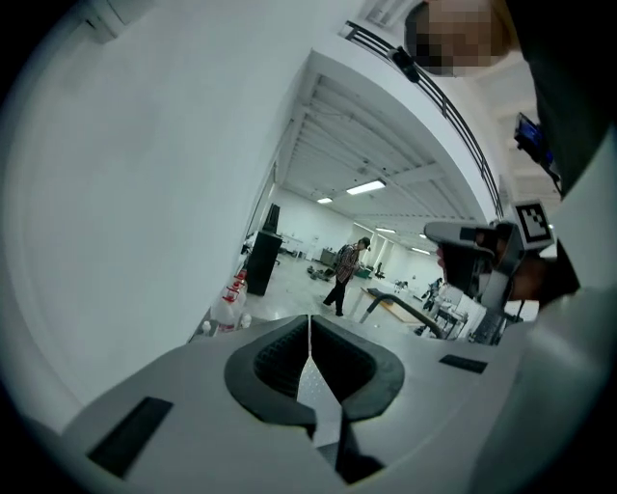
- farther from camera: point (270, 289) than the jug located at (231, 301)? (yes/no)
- yes
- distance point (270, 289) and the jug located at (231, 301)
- My estimate is 151.3 cm.
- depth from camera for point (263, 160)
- Roughly 136.1 cm.
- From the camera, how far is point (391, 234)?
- Roughly 533.8 cm.
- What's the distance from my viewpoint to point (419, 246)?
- Looks like 487.4 cm.
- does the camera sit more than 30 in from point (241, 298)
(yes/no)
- yes
